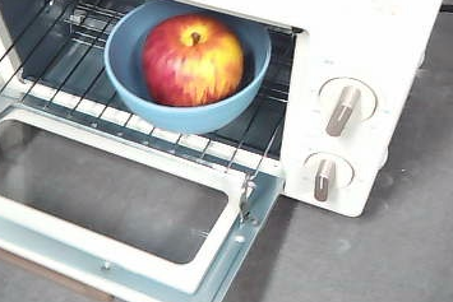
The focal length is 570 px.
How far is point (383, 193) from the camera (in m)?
0.508
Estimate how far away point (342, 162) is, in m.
0.414
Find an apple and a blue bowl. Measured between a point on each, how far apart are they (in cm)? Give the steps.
Apple: pixel (190, 54), depth ≈ 39.6 cm
Blue bowl: pixel (125, 41), depth ≈ 43.0 cm
Offset in the image plane ≈ 5.2 cm
Depth offset = 43.0 - 39.6 = 3.4 cm
Straight-line distance = √(offset in the image plane² + depth offset²) = √(5.2² + 3.4²) = 6.2 cm
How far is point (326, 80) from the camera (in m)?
0.359
